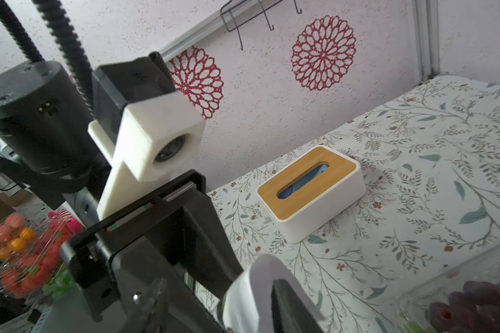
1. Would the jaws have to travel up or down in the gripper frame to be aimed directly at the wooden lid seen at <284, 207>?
Down
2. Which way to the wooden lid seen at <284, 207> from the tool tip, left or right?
right
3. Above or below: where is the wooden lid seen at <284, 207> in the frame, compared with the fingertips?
Above
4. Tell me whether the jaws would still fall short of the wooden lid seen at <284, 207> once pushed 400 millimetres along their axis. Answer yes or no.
No
